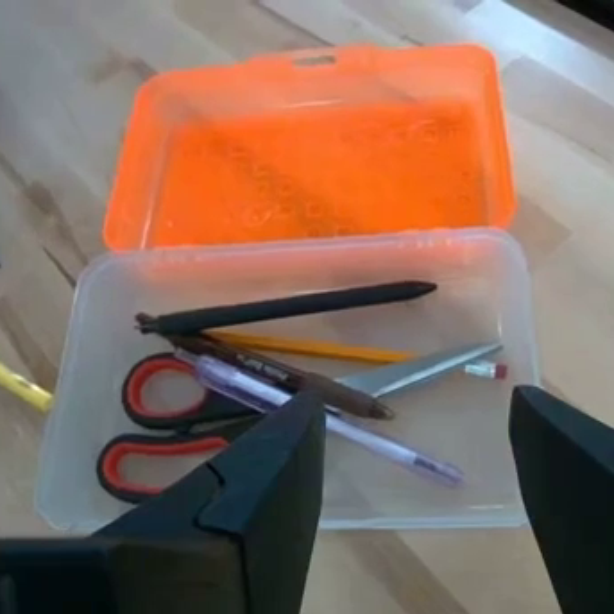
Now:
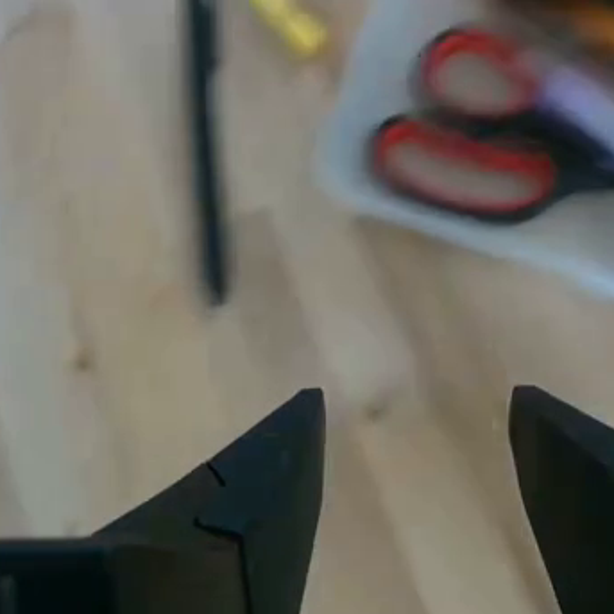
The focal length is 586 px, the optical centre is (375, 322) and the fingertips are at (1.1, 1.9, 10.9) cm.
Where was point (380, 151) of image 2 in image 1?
[110, 470]
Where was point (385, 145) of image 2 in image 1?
[113, 464]
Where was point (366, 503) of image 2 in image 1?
out of view
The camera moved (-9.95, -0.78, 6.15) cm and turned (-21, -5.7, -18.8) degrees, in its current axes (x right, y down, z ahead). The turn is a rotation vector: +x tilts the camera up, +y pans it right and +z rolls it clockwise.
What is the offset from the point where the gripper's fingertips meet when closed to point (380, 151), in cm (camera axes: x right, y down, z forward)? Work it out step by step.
Match in image 1: (110, 470)
Lens distortion: small
Corrected for the turn = (110, 470) rotated by (21, 5.7, 18.8) degrees = (179, 174)
Parallax in x = 179 - 380 = -201 px
Pixels from centre = 179 - 375 = -196 px
Depth = (focal length × move right - pixels from centre × move ahead) / parallax = (586 × (-9.95) - (-196) × 6.15) / (-201) = (-5830.7 - (-1205.4)) / (-201) = -4625.3 / (-201) = 23.0 cm
Right of the camera = (x - centre x) × depth / focal length = (380 - 375) × 23.0 / 586 = 0.2 cm
Down from the camera = (y - centre y) × depth / focal length = (151 - 322) × 23.0 / 586 = -6.7 cm
Offset = (right, down, depth) - fingertips = (0.2, -6.7, 23.0) - (1.1, 1.9, 10.9) = (-0.9, -8.6, 12.1) cm
If I closed now, would that point be between the fingertips? no
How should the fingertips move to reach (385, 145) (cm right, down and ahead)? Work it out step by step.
Match in image 1: (113, 464)
Lens distortion: small
Corrected for the turn = (113, 464) rotated by (21, 5.7, 18.8) degrees = (183, 169)
Parallax in x = 183 - 385 = -202 px
Pixels from centre = 183 - 375 = -192 px
Depth = (focal length × move right - pixels from centre × move ahead) / parallax = (586 × (-9.95) - (-192) × 6.15) / (-202) = (-5830.7 - (-1180.8)) / (-202) = -4649.9 / (-202) = 23.0 cm
Right of the camera = (x - centre x) × depth / focal length = (385 - 375) × 23.0 / 586 = 0.4 cm
Down from the camera = (y - centre y) × depth / focal length = (145 - 322) × 23.0 / 586 = -6.9 cm
Offset = (right, down, depth) - fingertips = (0.4, -6.9, 23.0) - (1.1, 1.9, 10.9) = (-0.7, -8.8, 12.1) cm
If I closed now, would that point be between the fingertips? no
